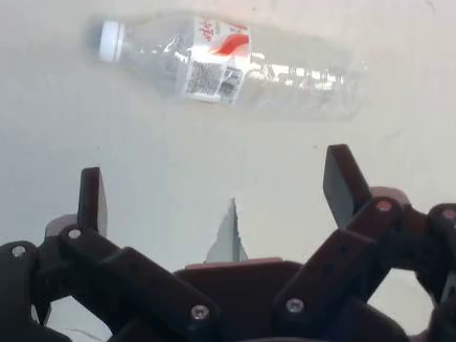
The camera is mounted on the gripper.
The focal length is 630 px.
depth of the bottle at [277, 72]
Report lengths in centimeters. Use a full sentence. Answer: Seen from the camera, the bottle at [277, 72] lies at a depth of 52.3 centimeters.
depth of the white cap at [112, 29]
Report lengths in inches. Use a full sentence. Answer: The white cap at [112, 29] lies at roughly 20.6 inches from the camera.
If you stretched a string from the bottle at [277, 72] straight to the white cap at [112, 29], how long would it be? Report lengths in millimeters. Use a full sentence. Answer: The vector from the bottle at [277, 72] to the white cap at [112, 29] has a length of 140 millimeters.
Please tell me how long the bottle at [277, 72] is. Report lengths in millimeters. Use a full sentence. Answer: End to end, the bottle at [277, 72] spans about 243 millimeters.
